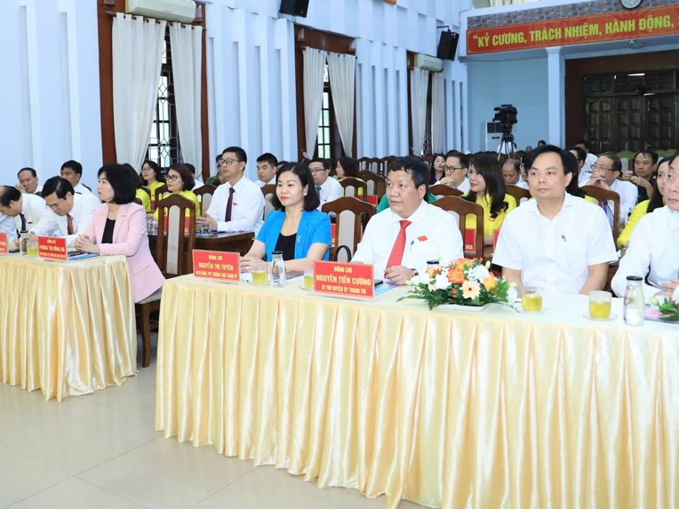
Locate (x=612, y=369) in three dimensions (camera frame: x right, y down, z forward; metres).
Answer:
(0.68, 0.29, 1.73)

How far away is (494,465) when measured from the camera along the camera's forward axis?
1901 mm

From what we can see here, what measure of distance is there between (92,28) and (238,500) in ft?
19.7

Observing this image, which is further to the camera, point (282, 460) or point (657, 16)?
point (657, 16)

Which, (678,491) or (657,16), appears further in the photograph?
(657,16)

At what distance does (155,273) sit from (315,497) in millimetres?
1870

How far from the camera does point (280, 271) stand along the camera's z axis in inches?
96.3

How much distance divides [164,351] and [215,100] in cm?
623

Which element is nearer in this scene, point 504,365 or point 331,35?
point 504,365

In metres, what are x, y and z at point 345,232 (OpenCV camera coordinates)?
(0.03, -0.11, 3.55)

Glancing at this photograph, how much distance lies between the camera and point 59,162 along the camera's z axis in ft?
22.1

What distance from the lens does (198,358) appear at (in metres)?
2.51

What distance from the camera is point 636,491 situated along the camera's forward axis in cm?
170

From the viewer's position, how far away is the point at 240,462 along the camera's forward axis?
2438 millimetres

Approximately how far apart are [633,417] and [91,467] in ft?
5.91

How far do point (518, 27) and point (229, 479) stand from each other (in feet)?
40.8

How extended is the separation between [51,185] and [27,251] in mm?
530

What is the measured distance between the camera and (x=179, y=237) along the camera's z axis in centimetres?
413

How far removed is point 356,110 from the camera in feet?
36.0

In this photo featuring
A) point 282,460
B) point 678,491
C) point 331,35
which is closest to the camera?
point 678,491

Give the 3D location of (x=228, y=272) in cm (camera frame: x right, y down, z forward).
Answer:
(-41, 7, 254)

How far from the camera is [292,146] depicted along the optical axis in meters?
9.50

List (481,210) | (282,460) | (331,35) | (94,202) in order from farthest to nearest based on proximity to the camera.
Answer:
(331,35) > (94,202) > (481,210) > (282,460)
